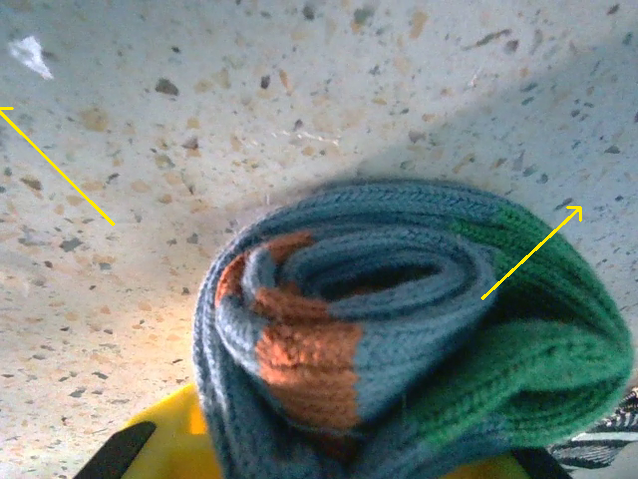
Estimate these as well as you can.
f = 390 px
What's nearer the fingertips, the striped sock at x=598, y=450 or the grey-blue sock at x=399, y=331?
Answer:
the grey-blue sock
